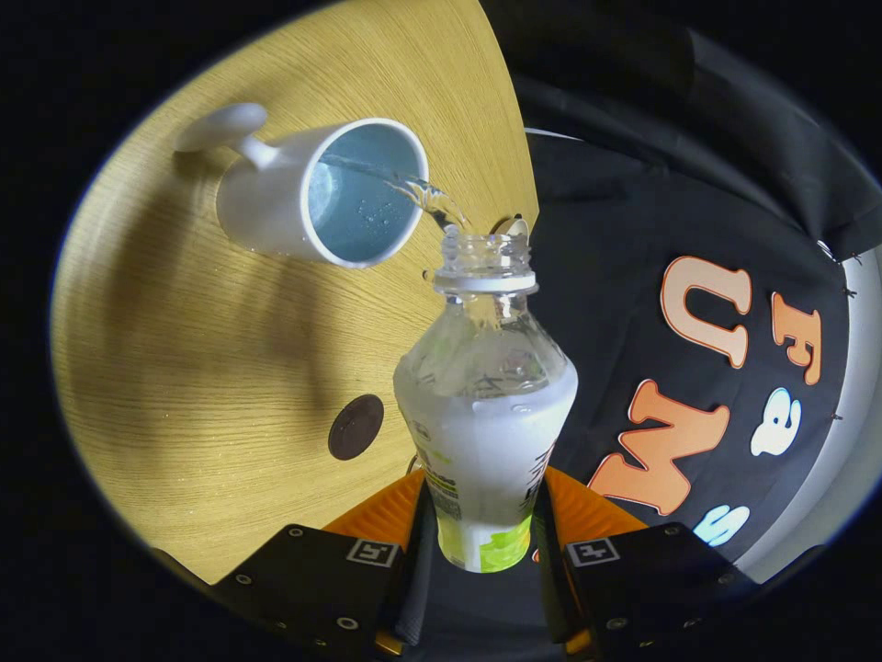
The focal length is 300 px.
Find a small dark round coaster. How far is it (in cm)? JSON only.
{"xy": [355, 427], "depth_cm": 35.2}
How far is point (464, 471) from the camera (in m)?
0.087
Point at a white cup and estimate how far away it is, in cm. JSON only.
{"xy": [322, 193], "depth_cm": 15.2}
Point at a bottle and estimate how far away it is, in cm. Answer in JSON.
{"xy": [482, 414], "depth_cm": 7.5}
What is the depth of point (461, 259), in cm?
8.4
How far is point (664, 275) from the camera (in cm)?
67.9
